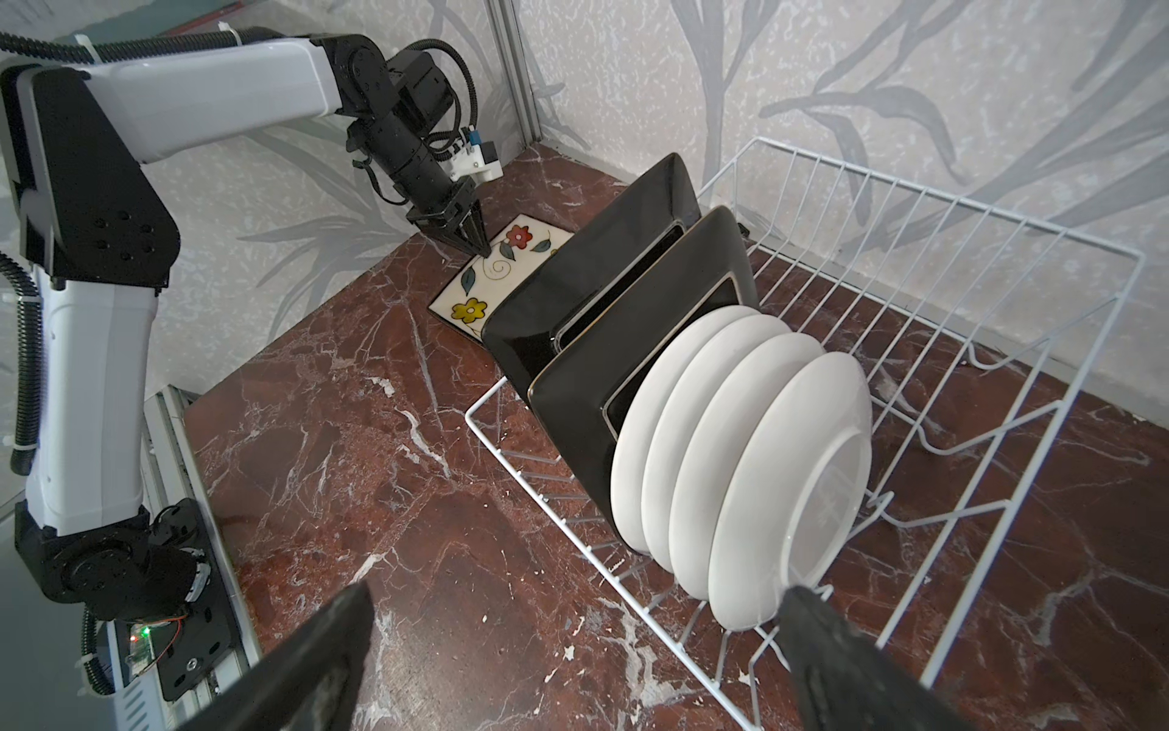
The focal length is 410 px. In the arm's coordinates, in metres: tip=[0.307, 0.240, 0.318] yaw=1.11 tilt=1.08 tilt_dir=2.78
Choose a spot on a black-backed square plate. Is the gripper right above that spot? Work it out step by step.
Black-backed square plate: pixel (558, 300)
Spot straight below the gripper: (634, 654)
Offset right in the image ≈ -0.025 m
Offset up in the image ≈ 0.189 m
Image right, in the arm's axes = (cos(yaw), sin(yaw)) = (cos(1.11), sin(1.11)) = (0.445, 0.896)
Image up, in the arm's axes = (-sin(yaw), cos(yaw)) = (-0.896, 0.445)
Move = offset right · image right + offset up · image up = -0.025 · (0.445, 0.896) + 0.189 · (-0.896, 0.445) = (-0.180, 0.062) m
New position = tip + move = (0.307, 0.240) + (-0.180, 0.062) = (0.127, 0.302) m
Distance to move = √((-0.180)² + 0.062²) = 0.190 m
Lined up (within 0.02 m)? 0.190 ≥ 0.02, so no
